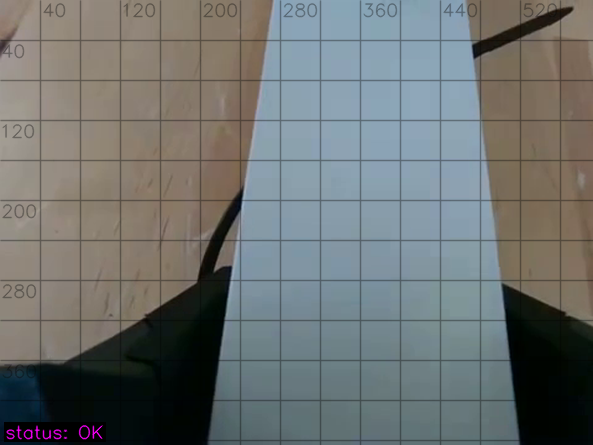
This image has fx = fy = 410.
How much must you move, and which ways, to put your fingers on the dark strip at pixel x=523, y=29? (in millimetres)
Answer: 78 right, 73 up and 87 forward
